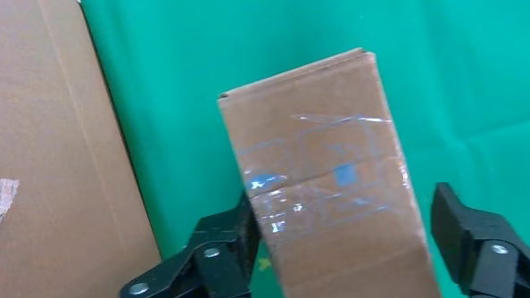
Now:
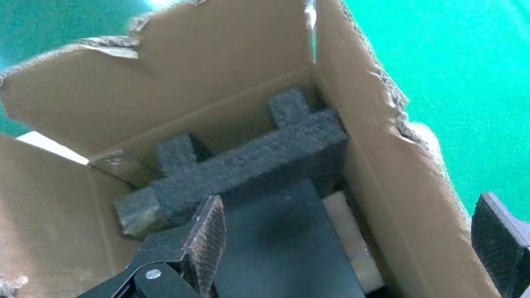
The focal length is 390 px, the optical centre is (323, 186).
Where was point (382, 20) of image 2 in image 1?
out of view
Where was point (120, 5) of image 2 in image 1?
out of view
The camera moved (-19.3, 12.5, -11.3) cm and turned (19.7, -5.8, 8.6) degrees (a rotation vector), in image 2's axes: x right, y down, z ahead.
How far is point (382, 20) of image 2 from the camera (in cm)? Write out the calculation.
Same point in image 1: out of view, so can't triangulate
Depth by eye ≈ 52.6 cm
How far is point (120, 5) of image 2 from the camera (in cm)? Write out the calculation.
Same point in image 1: out of view, so can't triangulate
Depth by eye ≈ 56.6 cm
